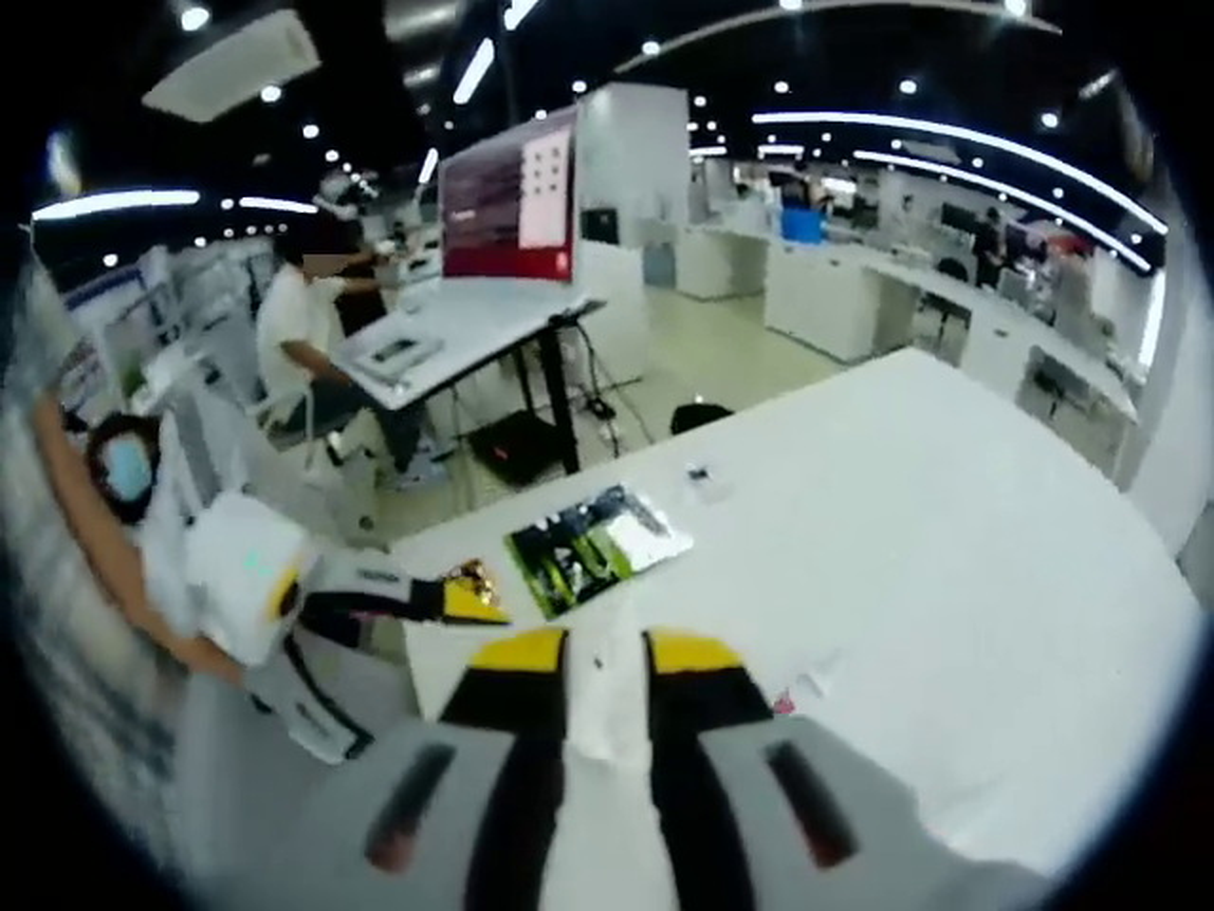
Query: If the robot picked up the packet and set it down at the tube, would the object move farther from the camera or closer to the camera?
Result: closer
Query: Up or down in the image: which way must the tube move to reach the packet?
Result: up
